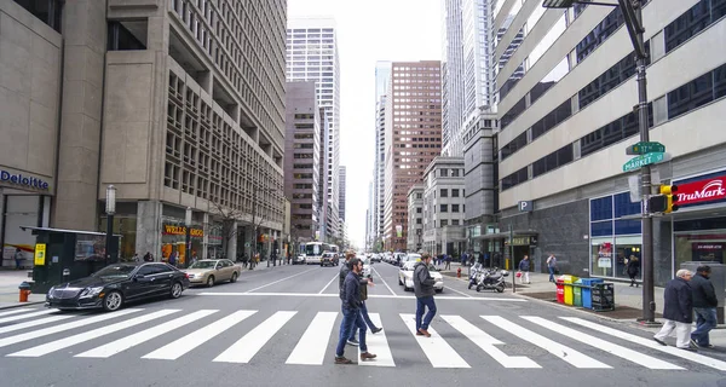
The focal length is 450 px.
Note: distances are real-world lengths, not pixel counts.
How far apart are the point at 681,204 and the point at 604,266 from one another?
8116 millimetres

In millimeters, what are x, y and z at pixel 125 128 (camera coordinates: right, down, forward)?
(-18217, -4960, 34312)

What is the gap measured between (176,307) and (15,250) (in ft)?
86.3

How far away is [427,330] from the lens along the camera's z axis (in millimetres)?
10133

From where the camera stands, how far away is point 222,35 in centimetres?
4850

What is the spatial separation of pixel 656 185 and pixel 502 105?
36.6 metres

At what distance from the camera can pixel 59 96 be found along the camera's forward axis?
108 feet

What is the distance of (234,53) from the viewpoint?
53.1 m

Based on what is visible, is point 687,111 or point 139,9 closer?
point 687,111

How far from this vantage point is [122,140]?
34250mm

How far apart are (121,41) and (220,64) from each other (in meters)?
11.5

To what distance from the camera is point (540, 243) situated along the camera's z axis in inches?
1431

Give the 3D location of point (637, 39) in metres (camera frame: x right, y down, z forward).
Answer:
(7.15, -4.02, 11.68)

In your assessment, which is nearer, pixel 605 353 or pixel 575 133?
pixel 605 353

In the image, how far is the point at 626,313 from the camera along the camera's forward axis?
45.0 feet

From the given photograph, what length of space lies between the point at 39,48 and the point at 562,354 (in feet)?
121

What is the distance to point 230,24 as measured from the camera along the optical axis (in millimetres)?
51250

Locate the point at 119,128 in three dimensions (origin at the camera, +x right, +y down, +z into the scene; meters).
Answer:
(-18.73, -4.97, 34.41)

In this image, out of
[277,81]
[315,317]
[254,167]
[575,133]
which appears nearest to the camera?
[315,317]

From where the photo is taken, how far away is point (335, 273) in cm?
3556

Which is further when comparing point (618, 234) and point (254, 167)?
point (254, 167)

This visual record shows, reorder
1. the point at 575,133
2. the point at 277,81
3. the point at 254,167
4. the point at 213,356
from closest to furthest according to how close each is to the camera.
the point at 213,356 → the point at 575,133 → the point at 254,167 → the point at 277,81

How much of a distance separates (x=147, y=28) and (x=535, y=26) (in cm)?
3273
